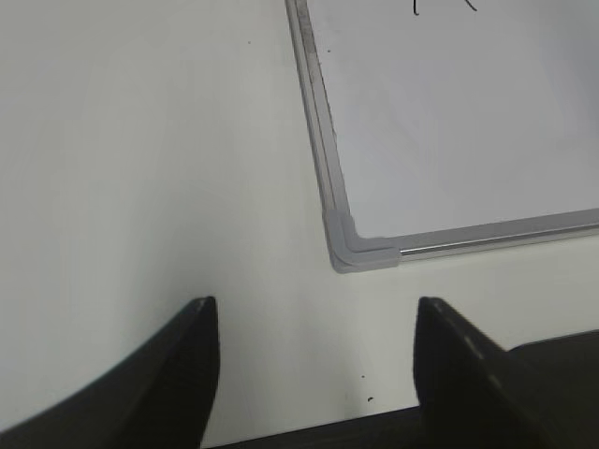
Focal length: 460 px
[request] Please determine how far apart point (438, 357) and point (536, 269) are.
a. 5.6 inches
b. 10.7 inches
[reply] b.
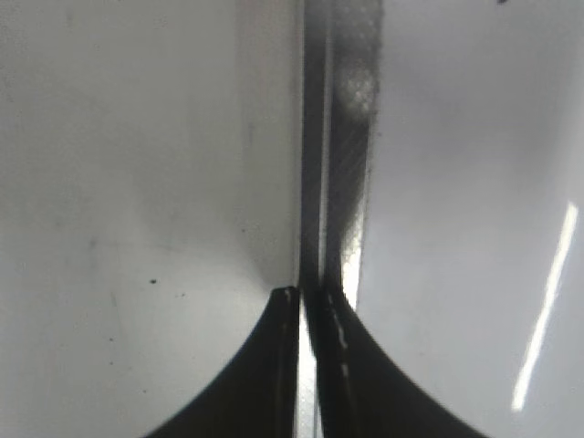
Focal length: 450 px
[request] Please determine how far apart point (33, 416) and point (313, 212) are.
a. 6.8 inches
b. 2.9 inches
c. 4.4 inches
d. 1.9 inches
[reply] c.
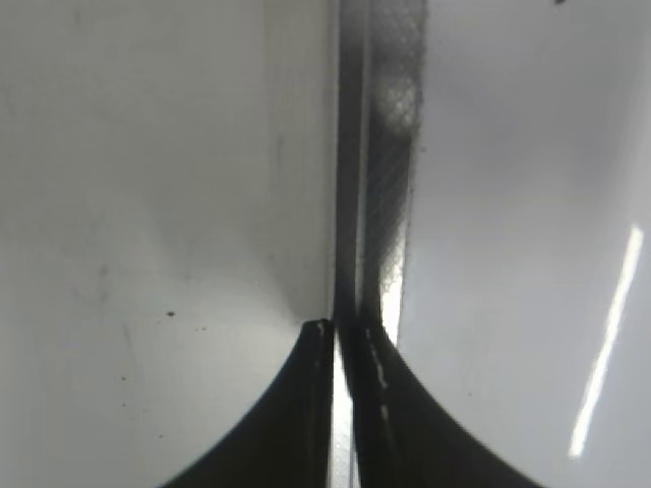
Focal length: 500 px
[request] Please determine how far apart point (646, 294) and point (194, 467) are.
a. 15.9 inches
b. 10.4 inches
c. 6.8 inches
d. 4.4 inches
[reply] d.
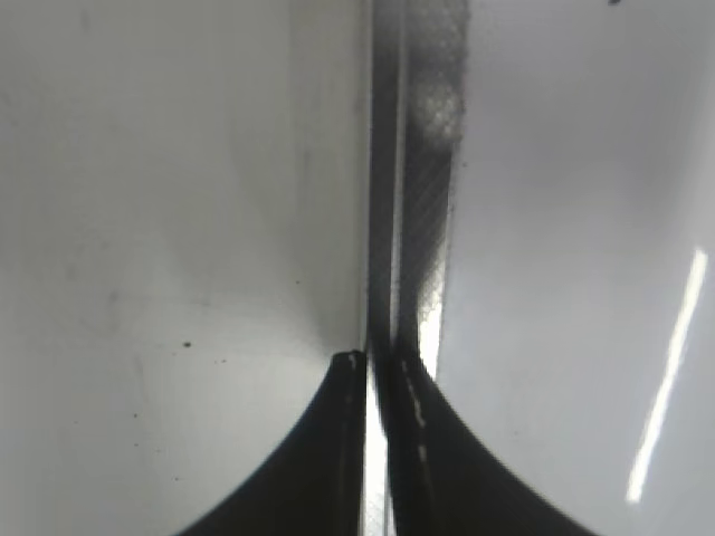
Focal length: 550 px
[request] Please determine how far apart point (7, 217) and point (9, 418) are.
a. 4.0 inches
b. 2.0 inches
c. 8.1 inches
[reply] b.
